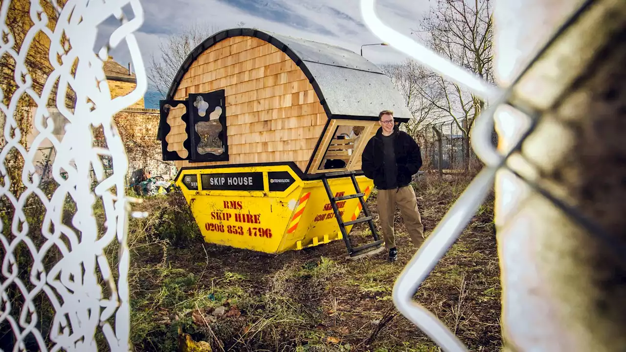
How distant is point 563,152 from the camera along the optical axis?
55cm

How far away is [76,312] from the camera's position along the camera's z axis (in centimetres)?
209

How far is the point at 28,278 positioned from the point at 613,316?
3651mm

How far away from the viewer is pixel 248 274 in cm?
575

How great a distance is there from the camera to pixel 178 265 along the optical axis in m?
6.31

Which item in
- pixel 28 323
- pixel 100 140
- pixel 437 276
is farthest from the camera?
pixel 100 140

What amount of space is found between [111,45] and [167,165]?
17.7 m

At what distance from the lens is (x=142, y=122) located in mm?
18953

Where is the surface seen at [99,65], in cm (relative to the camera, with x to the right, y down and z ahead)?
(-92, -48, 189)

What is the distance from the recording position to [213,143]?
9.23 meters

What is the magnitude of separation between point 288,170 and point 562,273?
17.5 ft

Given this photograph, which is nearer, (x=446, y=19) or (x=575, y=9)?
(x=575, y=9)

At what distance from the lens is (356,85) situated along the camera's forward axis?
5871mm

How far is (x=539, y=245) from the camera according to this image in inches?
23.2

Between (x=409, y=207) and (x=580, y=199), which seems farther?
(x=409, y=207)

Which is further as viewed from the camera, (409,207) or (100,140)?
(100,140)

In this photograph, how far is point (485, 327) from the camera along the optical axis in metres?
3.65

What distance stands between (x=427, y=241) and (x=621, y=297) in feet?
0.83

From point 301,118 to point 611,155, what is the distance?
524 centimetres

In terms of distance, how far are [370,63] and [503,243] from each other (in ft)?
21.2

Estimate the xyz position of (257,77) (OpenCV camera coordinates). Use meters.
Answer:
(-0.79, -1.39, 6.17)

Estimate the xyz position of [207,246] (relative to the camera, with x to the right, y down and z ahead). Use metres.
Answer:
(-1.76, 1.17, 7.26)

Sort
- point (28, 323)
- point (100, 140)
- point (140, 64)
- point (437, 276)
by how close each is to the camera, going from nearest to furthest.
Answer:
point (140, 64) → point (28, 323) → point (437, 276) → point (100, 140)
